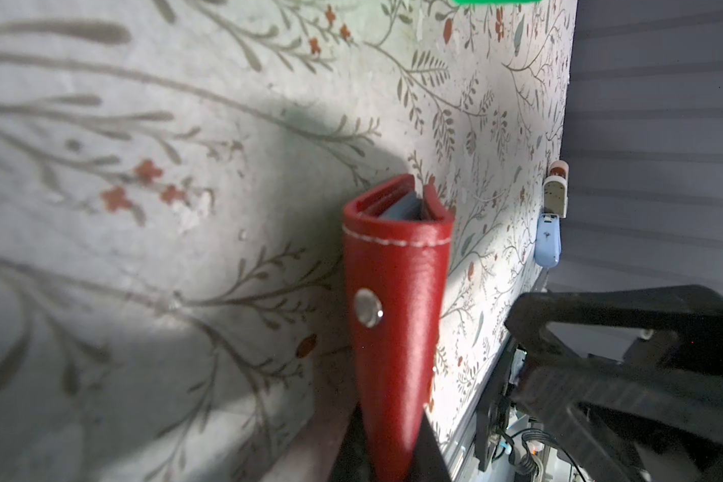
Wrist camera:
Q: From where this photo was taken, how far away is the red card holder near [395, 252], in centimeters? Just the number.
A: 6.2
Q: need the TCP aimed at the red card holder near [395, 252], camera frame up or down?
A: up
Q: Need the left-right offset of the red card holder near [395, 252] wrt the fingertips. Answer in centimeters. Just the number. Positive means right.
A: +0.2
